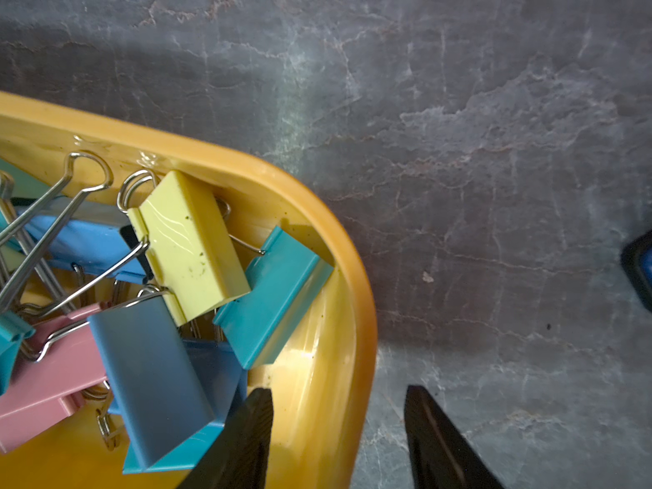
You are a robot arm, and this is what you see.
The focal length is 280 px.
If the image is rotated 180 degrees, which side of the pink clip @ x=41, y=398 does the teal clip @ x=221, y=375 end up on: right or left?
Left
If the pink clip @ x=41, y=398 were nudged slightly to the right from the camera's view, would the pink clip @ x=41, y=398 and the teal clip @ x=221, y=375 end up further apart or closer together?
Closer together
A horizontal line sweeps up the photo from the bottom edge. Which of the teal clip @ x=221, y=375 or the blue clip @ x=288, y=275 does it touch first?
The teal clip
